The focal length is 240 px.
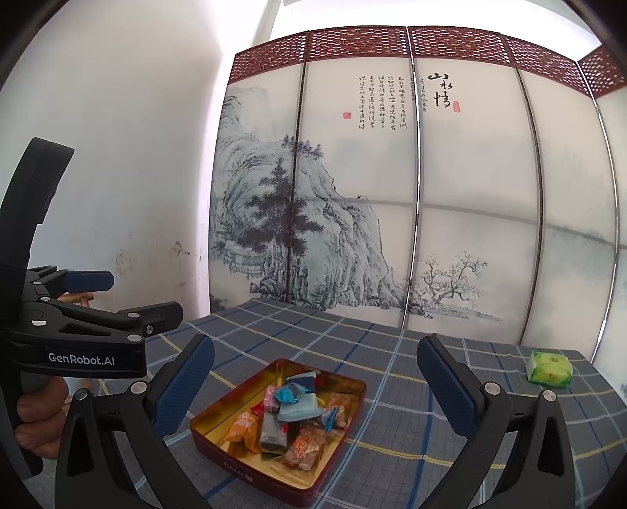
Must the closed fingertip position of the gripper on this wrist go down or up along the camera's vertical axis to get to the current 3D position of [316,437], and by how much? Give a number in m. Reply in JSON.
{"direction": "down", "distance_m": 0.198}

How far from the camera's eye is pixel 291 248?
3.284 ft

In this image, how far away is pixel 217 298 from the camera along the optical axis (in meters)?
1.209

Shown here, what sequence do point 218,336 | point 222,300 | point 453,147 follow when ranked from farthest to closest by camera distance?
point 222,300 > point 453,147 > point 218,336

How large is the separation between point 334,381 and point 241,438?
0.196 metres

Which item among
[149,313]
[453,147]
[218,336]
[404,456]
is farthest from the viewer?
[453,147]

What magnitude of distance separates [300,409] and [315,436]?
45mm

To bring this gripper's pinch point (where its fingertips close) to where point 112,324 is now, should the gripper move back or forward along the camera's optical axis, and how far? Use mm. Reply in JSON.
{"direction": "back", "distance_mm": 42}

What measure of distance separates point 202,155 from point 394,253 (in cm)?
108.8

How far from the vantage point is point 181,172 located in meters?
1.023

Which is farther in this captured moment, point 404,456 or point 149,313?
point 404,456

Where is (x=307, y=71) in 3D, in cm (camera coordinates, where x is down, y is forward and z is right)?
(-91.0, 85.8, -3.4)

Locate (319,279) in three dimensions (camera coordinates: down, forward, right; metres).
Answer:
(0.058, 0.973, 0.021)

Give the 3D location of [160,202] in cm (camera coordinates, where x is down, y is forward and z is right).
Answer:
(-30.3, 96.1, -74.4)

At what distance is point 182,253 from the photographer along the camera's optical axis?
1132mm

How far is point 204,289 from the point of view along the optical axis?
1237 millimetres

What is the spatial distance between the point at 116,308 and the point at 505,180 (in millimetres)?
1666

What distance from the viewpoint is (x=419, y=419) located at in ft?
1.057

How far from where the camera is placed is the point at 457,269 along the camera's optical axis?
748 mm

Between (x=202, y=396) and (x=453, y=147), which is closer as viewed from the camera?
(x=202, y=396)

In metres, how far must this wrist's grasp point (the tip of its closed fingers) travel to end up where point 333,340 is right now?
0.538

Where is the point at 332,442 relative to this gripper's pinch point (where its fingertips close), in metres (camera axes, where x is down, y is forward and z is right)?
(0.219, 0.149, 0.024)

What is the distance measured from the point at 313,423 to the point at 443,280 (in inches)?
27.23

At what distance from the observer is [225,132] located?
1058 millimetres

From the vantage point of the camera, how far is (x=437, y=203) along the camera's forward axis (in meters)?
0.763

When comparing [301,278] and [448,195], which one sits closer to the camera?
[448,195]

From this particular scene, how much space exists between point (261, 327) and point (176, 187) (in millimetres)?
855
